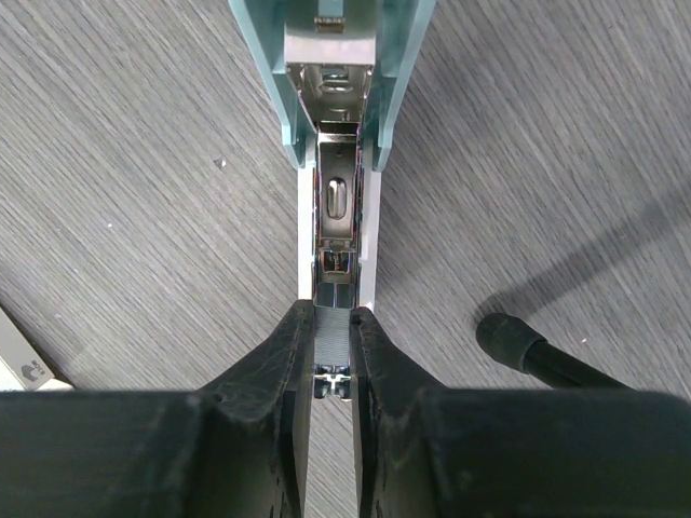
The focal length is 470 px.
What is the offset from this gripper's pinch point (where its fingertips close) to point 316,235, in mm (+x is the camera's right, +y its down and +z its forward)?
(-5, -25, 3)

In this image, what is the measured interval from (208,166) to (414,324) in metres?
0.103

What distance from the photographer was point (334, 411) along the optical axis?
21.0 cm

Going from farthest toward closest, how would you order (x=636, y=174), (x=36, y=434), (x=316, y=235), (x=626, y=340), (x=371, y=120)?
(x=626, y=340)
(x=636, y=174)
(x=316, y=235)
(x=371, y=120)
(x=36, y=434)

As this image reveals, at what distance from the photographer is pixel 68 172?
6.95 inches

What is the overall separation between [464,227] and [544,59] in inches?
2.54

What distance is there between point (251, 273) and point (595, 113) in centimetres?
14.2

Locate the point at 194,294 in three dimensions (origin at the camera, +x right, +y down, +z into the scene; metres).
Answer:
(-0.062, 0.015, 0.192)

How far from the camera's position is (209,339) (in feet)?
0.652

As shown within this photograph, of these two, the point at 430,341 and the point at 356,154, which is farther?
the point at 430,341

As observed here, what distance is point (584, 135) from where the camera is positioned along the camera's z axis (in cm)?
17.0

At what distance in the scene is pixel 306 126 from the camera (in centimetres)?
13.1

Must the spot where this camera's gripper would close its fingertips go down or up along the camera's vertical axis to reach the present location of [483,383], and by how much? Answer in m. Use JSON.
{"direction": "down", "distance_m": 0.037}

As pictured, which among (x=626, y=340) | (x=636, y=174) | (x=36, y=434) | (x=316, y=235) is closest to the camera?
(x=36, y=434)

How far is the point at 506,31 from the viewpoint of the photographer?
160mm

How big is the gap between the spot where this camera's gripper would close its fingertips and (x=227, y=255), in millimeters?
60

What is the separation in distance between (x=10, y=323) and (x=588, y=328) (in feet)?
0.797

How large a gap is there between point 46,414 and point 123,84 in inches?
6.44

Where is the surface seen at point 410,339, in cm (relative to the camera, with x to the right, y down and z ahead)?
(2.8, 3.4, 19.7)

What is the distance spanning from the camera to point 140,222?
18.3 cm

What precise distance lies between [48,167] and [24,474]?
18.0 cm

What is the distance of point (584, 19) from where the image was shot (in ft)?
0.519

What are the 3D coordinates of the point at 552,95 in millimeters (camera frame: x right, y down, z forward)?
(74, -58, 166)

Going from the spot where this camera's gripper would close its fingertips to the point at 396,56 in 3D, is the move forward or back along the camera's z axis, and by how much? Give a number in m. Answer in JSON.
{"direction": "back", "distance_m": 0.064}

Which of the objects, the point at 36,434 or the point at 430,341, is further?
the point at 430,341

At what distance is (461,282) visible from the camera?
18.9 cm
